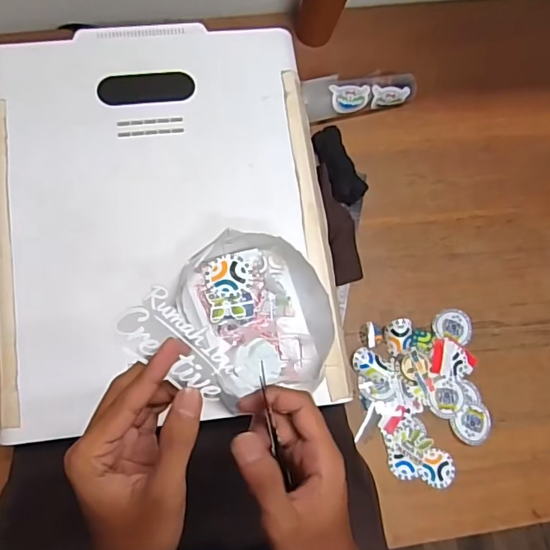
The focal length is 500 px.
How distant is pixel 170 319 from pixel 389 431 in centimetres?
52.6

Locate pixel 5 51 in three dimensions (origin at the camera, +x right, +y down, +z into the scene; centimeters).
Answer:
(-34.7, -28.5, 62.7)

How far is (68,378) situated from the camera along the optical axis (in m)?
0.54

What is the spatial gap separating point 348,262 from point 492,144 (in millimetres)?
351

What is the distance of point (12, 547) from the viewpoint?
0.58 meters

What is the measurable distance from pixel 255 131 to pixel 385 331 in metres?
0.35

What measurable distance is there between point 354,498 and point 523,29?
36.28 inches

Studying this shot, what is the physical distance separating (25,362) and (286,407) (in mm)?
348

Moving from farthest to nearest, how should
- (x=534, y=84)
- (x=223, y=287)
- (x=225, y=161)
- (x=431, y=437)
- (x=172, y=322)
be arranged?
(x=534, y=84), (x=431, y=437), (x=225, y=161), (x=223, y=287), (x=172, y=322)

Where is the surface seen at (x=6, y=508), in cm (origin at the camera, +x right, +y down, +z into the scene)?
(-34.9, 30.3, 58.7)

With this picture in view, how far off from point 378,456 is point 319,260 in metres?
0.32

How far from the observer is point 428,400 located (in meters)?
0.75

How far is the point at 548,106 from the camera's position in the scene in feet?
3.15

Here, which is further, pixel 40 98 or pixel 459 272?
pixel 459 272

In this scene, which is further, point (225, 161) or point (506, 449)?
point (506, 449)

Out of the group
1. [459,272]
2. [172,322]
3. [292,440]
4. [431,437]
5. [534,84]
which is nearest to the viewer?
[172,322]

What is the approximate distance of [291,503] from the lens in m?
0.30

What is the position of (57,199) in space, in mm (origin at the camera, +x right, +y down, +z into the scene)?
(-266, -92, 588)

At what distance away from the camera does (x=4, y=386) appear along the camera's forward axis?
1.678ft

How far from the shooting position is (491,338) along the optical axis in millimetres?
805

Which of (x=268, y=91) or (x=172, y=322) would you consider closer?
(x=172, y=322)

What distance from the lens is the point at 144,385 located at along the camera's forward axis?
0.29m

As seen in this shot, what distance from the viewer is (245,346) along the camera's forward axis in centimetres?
55.3
